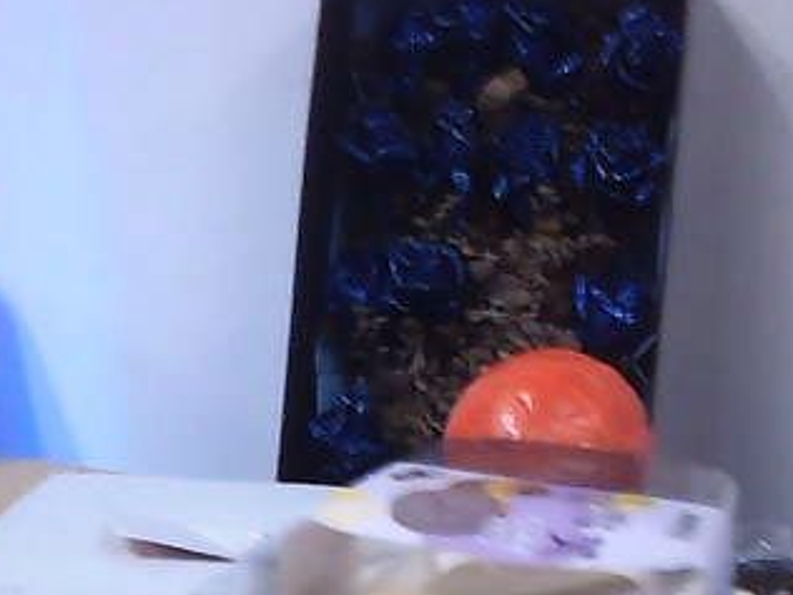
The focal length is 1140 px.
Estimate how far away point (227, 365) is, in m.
0.832
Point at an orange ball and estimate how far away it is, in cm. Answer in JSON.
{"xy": [550, 397], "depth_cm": 39.2}
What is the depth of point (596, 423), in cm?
39.0
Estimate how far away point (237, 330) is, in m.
0.826
